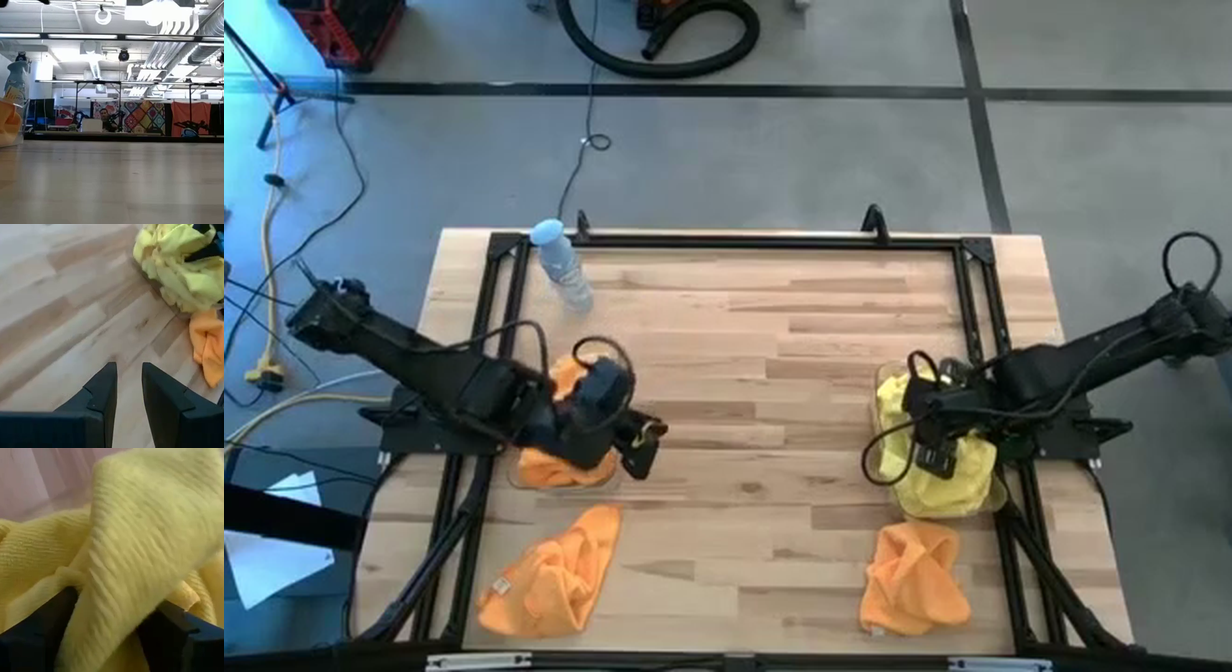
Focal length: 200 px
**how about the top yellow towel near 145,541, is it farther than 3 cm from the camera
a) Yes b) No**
a)

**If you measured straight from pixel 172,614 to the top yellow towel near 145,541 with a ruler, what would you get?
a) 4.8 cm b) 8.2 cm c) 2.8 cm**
c)

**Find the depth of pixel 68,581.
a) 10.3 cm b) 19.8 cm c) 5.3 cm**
a)

